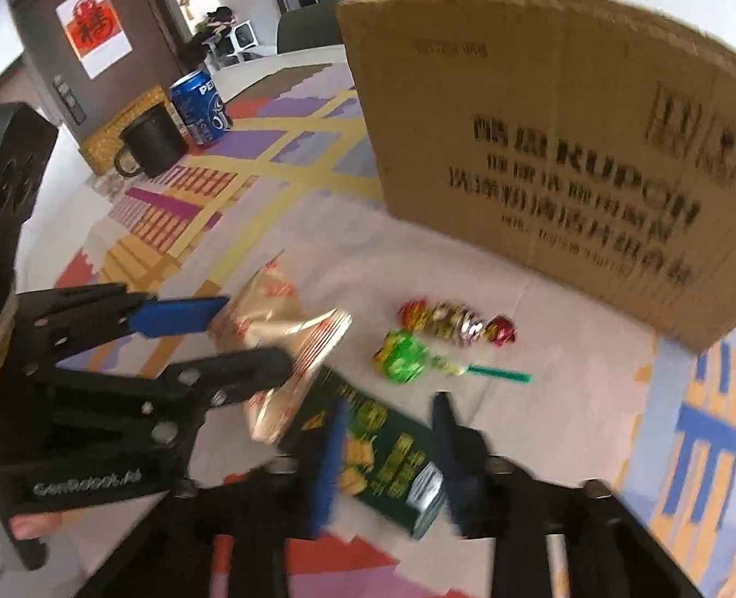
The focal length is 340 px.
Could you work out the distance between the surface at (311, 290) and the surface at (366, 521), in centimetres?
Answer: 14 cm
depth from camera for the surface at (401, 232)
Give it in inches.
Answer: 9 in
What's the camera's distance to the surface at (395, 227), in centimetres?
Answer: 23 cm
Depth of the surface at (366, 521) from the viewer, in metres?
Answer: 0.13 m
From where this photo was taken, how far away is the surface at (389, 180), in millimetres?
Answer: 198 mm
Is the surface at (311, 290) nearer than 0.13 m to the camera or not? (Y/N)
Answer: N
